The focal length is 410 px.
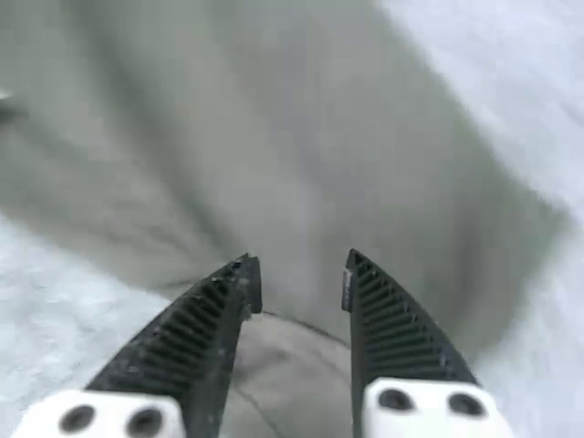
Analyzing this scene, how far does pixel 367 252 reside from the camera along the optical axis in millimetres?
204

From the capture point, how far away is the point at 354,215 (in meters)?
0.196

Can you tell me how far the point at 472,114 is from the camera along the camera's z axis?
19.1 cm

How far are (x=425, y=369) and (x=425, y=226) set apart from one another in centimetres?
12.9

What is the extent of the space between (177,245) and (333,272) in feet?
0.248

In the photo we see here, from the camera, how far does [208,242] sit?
189 millimetres

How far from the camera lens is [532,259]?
22.5cm

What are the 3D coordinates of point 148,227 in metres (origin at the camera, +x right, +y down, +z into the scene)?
(-0.061, 0.006, 0.183)

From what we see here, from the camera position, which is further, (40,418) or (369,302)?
(369,302)

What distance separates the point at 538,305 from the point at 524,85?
0.124 m

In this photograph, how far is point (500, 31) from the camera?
0.594ft

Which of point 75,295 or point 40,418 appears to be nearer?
point 40,418

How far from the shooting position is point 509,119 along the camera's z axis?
195 mm

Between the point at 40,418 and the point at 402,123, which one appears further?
the point at 402,123

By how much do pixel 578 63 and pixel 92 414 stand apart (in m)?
0.232

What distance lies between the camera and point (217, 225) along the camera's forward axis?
7.36 inches

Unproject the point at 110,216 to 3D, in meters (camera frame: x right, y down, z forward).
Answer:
(-0.075, 0.001, 0.178)
